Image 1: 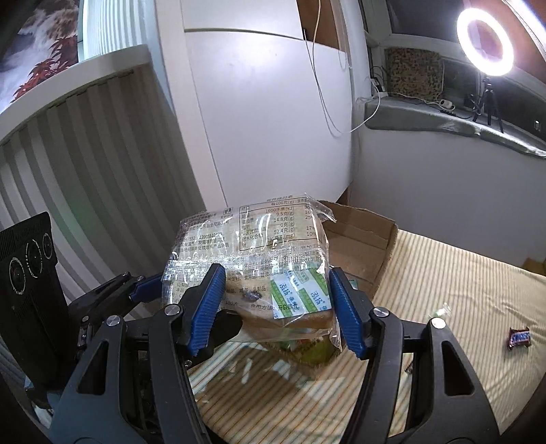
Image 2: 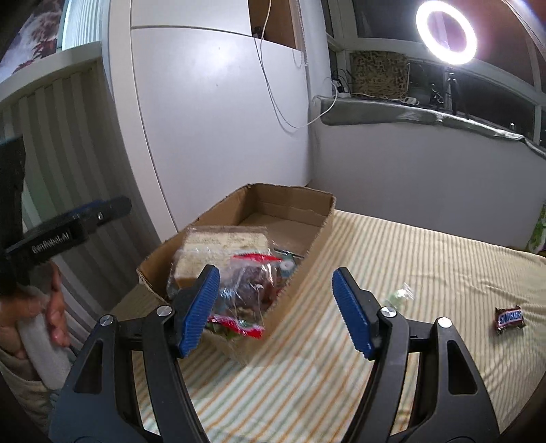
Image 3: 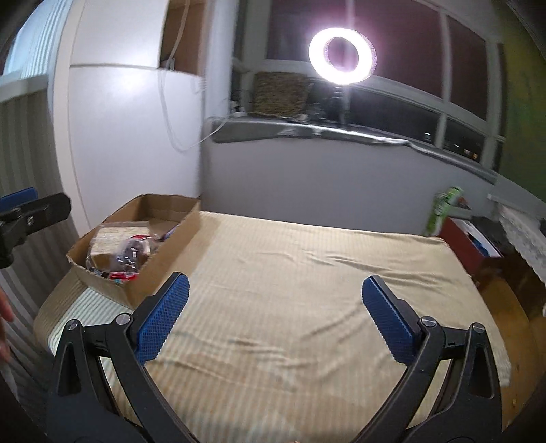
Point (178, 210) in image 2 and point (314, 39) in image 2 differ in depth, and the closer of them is point (178, 210) in image 2.
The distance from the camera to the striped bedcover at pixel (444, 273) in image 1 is 255 millimetres.
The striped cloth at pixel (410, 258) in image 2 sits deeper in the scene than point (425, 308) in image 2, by 71 millimetres.
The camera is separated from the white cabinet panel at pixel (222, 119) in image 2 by 373 millimetres.
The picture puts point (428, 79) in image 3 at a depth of 1053 millimetres.
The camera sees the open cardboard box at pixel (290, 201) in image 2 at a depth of 351 millimetres.
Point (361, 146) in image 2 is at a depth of 664 millimetres.
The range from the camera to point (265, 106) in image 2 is 478 millimetres.
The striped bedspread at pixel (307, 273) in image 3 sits 330 millimetres from the camera.
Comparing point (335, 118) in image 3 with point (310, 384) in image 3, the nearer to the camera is point (310, 384) in image 3.
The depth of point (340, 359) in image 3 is 193 millimetres.
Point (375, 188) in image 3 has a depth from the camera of 807 millimetres.
